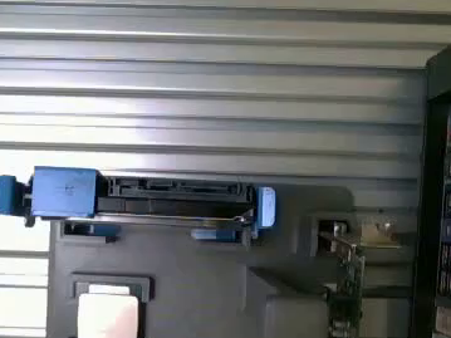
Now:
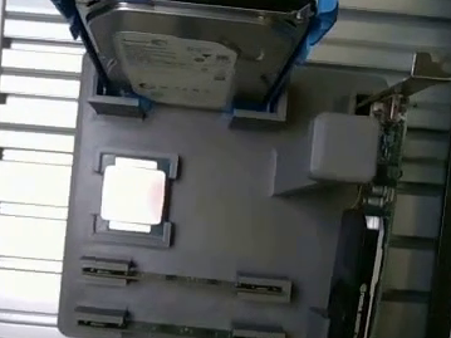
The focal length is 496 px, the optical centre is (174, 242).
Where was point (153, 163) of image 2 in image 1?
[126, 289]
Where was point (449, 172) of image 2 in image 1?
[415, 281]
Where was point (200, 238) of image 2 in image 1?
out of view
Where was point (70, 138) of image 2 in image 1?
[45, 262]
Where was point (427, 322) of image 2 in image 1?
out of view
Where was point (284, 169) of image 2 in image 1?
[252, 294]
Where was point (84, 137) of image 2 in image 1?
[58, 263]
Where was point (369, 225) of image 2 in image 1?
out of view
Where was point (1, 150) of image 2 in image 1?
out of view
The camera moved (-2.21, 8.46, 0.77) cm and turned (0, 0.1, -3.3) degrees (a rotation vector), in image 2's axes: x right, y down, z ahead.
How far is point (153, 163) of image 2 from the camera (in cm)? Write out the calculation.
Same point in image 1: (126, 289)
Lens distortion: small
With the camera's turn undone = (126, 289) rotated by (0, -0.1, 3.3) degrees = (122, 286)
Shift in y = 286 - 163 = 123 px
Pixels from centre = 286 - 242 = 44 px
Depth = (focal length * move down - pixels from centre * move ahead) / shift = (496 * 8.46 - 44 * 0.77) / 123 = (4196.16 - 33.88) / 123 = 4162.28 / 123 = 33.8 cm
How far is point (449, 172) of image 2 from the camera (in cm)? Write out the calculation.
Same point in image 1: (415, 281)
Lens distortion: small
With the camera's turn undone = (415, 281) rotated by (0, -0.1, 3.3) degrees = (411, 295)
Shift in y = 295 - 172 = 123 px
Pixels from centre = 295 - 242 = 53 px
Depth = (focal length * move down - pixels from centre * move ahead) / shift = (496 * 8.46 - 53 * 0.77) / 123 = (4196.16 - 40.81) / 123 = 4155.35 / 123 = 33.8 cm
